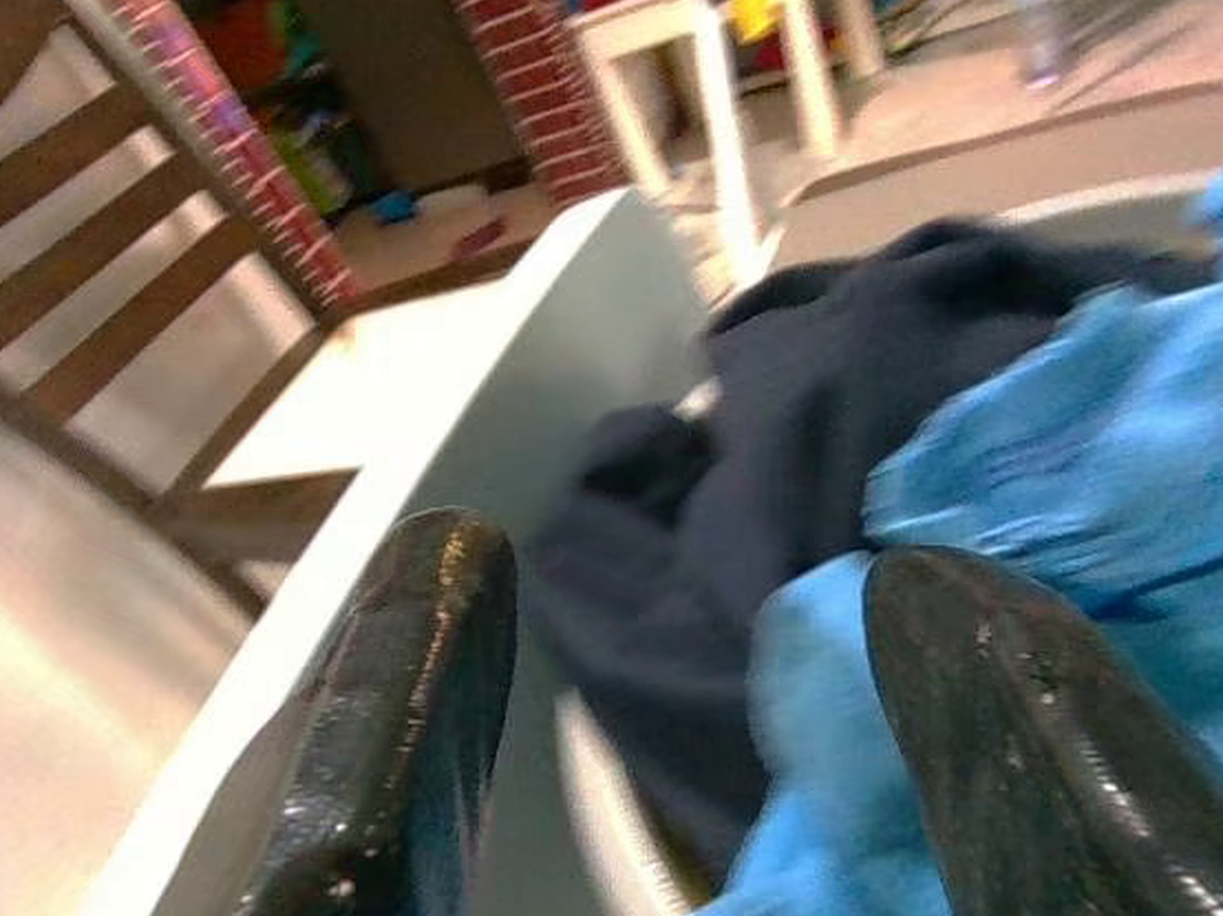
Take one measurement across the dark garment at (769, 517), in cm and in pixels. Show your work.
Actual size ≈ 14.2 cm
Endpoints: (601, 726), (1002, 230)
Size in pixels = √((1002 - 601)² + (726 - 230)²) = 638 px
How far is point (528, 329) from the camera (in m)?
0.322
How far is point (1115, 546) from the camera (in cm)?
13.7
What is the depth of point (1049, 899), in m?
0.066
